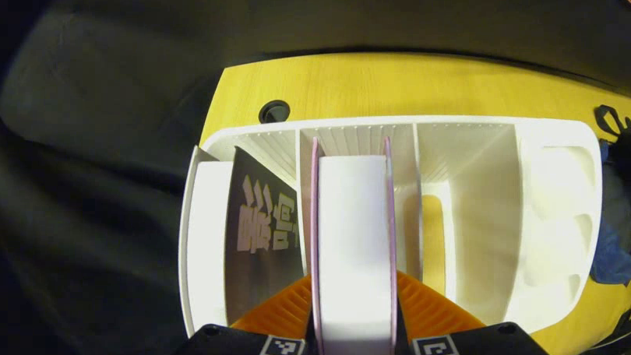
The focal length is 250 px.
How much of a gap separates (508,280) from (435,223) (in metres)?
0.152

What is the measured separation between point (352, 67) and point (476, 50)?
22.7cm

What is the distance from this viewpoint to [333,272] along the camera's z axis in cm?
9.8

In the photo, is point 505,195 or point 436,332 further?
point 505,195

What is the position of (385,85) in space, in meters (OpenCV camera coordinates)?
(0.111, -0.174, 0.375)

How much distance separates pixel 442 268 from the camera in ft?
0.908

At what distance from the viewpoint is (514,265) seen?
14.0 cm

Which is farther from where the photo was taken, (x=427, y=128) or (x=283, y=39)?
(x=283, y=39)

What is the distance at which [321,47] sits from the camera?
1.263 ft

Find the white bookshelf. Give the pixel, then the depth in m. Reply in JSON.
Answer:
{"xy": [544, 213], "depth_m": 0.133}

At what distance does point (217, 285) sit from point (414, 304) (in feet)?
0.314

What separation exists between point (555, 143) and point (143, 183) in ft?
2.373

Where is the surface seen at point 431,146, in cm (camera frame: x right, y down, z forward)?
(9.9, -3.0, 19.6)

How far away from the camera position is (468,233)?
0.247 metres

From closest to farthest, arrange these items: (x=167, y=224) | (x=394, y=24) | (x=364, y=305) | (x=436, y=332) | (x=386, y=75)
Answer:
1. (x=436, y=332)
2. (x=364, y=305)
3. (x=394, y=24)
4. (x=386, y=75)
5. (x=167, y=224)

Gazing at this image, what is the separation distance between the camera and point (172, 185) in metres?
0.574

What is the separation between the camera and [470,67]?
13.54 inches

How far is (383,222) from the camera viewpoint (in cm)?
10.3
